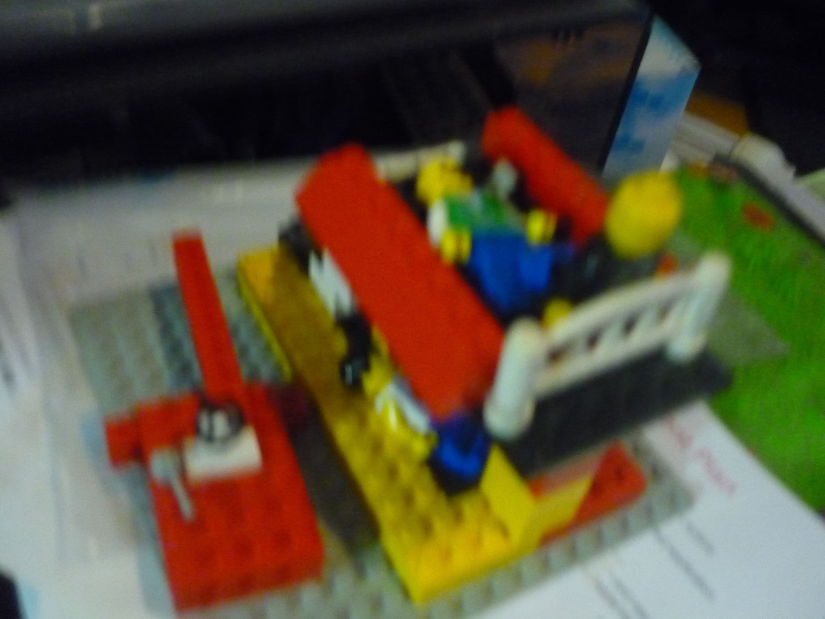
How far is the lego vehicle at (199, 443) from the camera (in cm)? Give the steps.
Opposite edges: (176, 236), (320, 572)
Physical span: about 9.4 cm
Span in pixels = sqrt((320 - 176)^2 + (572 - 236)^2) = 366 px
Focal length: about 790 px
Distance = focal length * physical span / span in pixels = 790 * 9.4 / 366 = 20.3 cm
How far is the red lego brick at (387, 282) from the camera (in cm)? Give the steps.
Opposite edges: (323, 154), (483, 400)
Physical span: about 5.7 cm
Span in pixels = sqrt((483 - 323)^2 + (400 - 154)^2) = 293 px
Distance = focal length * physical span / span in pixels = 790 * 5.7 / 293 = 15.4 cm
